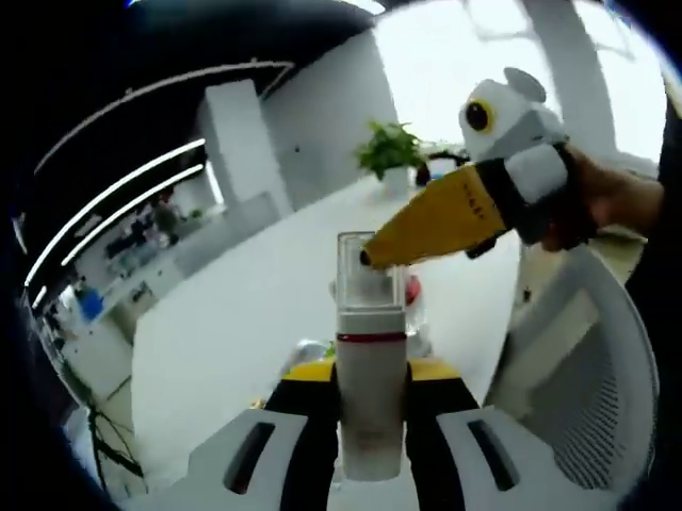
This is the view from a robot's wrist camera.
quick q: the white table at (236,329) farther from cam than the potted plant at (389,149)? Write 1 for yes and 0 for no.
0

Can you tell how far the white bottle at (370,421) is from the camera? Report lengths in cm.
roughly 8.2 centimetres

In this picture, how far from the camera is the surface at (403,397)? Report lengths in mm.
roughly 84 millimetres

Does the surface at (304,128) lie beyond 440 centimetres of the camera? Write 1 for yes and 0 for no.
0

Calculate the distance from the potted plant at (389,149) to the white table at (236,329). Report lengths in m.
roughly 0.935 metres

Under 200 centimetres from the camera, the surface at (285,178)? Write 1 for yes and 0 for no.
0

